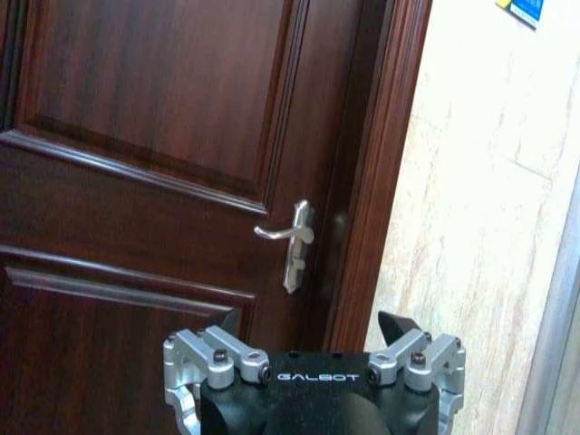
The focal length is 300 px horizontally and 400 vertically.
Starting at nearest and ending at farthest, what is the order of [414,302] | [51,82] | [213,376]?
[213,376], [51,82], [414,302]

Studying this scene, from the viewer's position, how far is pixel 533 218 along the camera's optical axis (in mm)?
670

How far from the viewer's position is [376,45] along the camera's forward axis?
55.8 cm

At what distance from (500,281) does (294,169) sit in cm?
49.2

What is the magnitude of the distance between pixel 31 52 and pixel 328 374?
0.589 meters

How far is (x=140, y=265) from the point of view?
0.531 metres

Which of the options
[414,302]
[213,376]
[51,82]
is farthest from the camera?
[414,302]

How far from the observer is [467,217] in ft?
2.025

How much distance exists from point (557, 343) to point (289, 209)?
651 mm

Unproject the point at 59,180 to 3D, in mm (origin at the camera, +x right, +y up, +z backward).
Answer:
(-382, 51, -486)

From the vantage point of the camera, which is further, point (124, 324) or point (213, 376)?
point (124, 324)

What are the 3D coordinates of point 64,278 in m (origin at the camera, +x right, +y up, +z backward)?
(-0.383, -0.071, -0.499)

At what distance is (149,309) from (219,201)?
0.193m

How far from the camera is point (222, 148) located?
21.94 inches

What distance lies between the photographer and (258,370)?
131 millimetres

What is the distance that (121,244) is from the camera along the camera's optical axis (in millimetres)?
519

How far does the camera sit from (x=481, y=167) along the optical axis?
618mm

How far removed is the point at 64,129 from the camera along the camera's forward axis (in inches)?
19.11

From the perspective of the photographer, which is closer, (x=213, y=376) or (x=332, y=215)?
(x=213, y=376)

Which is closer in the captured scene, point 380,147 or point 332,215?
point 380,147

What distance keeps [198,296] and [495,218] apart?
0.629m

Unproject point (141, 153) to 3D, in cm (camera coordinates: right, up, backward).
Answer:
(-26.4, 9.0, -51.9)

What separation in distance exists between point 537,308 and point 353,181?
1.717 ft
